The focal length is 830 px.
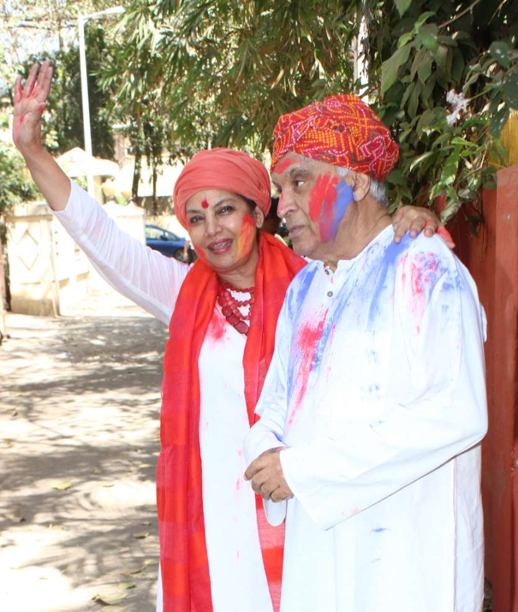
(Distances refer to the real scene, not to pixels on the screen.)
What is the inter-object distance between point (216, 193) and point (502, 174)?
1.10 m

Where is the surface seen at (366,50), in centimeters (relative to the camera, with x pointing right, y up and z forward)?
(58, 138, 447)

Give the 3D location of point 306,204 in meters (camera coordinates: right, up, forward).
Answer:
(0.12, 0.26, 2.08)

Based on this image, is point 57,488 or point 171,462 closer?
point 171,462

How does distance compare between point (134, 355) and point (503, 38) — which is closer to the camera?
point (503, 38)

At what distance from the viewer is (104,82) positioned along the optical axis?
12148 mm

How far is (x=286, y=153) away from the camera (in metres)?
2.13

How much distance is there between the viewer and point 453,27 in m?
3.65

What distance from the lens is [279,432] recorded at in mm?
2115

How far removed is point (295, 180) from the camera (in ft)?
6.96

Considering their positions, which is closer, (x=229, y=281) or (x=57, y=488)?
(x=229, y=281)

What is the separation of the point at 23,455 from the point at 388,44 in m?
4.55

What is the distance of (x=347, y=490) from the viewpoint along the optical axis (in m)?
1.80

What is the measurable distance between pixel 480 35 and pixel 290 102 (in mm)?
4824

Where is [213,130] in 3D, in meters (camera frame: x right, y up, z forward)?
(-1.30, 4.96, 23.42)

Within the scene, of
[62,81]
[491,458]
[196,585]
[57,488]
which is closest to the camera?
[196,585]

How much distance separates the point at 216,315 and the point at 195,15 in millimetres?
5800

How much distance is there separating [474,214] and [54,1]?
21.0 metres

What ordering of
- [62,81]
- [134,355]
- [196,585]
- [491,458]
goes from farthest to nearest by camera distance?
1. [62,81]
2. [134,355]
3. [491,458]
4. [196,585]

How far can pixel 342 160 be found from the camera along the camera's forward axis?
2.02m

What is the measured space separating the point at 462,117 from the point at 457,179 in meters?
0.37

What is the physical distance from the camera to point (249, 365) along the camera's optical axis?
8.61ft

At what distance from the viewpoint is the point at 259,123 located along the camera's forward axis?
28.3ft
